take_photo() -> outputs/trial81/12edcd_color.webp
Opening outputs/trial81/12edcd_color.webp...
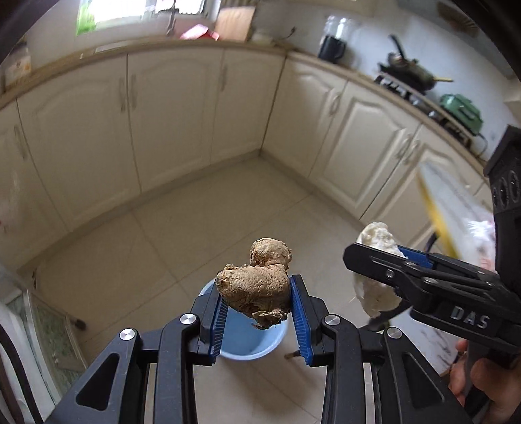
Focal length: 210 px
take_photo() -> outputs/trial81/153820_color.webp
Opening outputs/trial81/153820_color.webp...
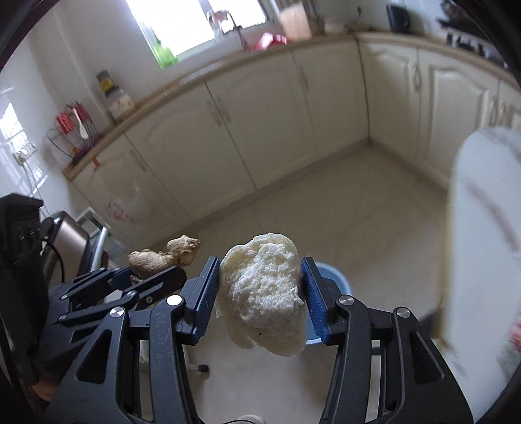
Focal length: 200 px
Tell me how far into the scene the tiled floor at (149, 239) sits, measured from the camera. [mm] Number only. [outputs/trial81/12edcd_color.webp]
923

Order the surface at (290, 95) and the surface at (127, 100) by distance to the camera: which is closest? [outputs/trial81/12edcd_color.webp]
surface at (127, 100)

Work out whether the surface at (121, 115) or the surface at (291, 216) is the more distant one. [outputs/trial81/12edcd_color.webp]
surface at (291, 216)

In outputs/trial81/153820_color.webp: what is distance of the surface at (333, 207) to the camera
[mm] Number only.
1017

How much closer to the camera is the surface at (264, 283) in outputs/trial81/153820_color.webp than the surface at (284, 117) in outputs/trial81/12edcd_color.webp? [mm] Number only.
1119

